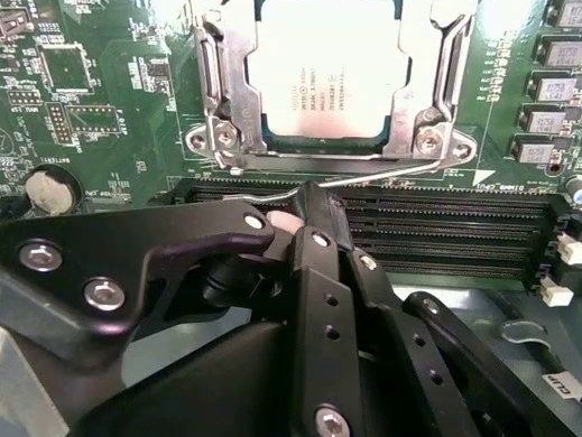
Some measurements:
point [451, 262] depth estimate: 18.1cm.
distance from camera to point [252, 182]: 17.3cm.
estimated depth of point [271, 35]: 13.7cm.
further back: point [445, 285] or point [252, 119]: Point [445, 285].
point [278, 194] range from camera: 17.2cm.
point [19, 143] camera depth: 17.9cm.
